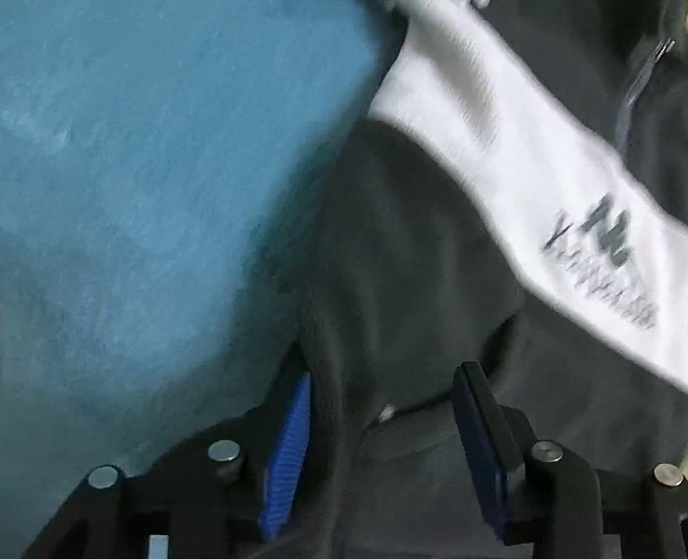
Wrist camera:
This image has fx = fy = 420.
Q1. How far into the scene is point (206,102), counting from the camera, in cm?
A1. About 14.6 cm from the camera.

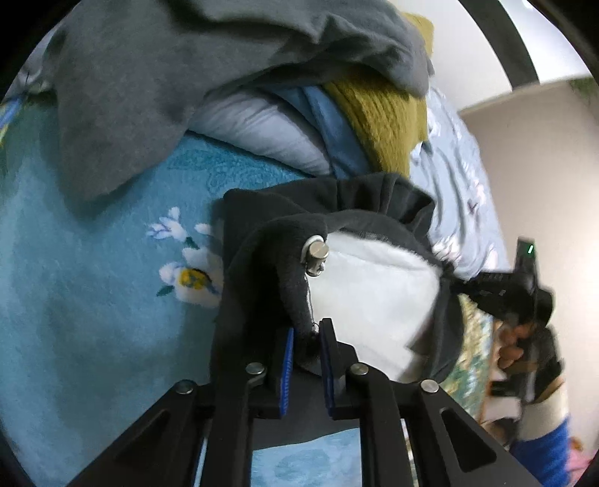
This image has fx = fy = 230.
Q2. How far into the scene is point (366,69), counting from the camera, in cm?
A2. About 16.2 cm from the camera.

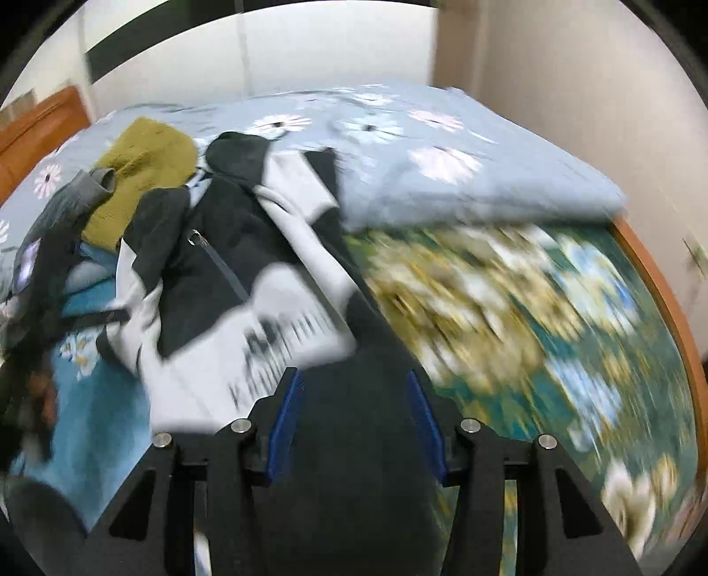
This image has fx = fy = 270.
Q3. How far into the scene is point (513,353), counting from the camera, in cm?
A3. About 26.4 cm from the camera.

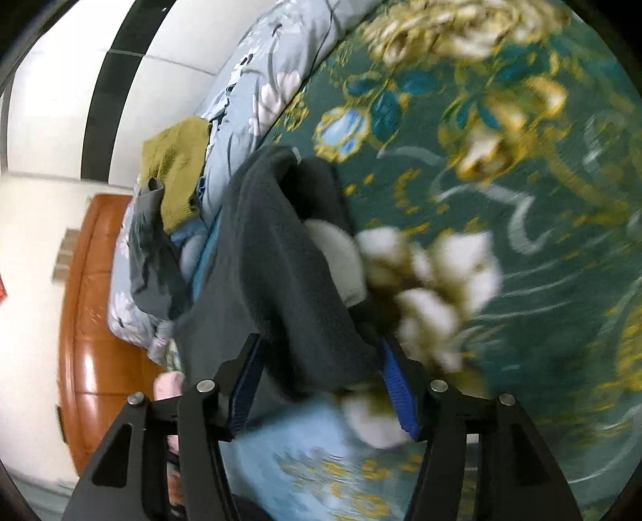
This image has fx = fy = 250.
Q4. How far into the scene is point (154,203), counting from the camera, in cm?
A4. About 43.3 cm from the camera.

